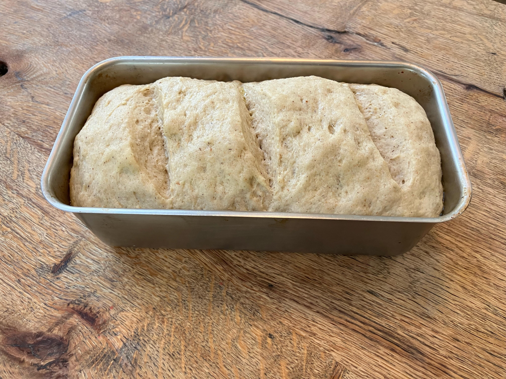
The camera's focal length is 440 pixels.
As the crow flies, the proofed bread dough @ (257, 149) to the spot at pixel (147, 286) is 0.126m.
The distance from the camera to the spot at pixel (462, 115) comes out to 0.399m.
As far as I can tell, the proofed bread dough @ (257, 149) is 0.313m from the camera.
